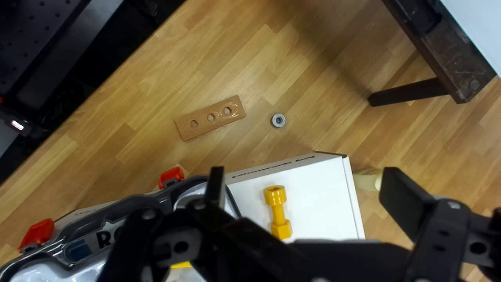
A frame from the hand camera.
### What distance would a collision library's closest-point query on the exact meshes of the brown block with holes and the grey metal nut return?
5 cm.

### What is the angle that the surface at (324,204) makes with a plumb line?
87°.

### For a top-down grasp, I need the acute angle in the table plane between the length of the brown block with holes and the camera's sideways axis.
22°.

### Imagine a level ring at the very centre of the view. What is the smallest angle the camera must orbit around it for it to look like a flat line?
80°.

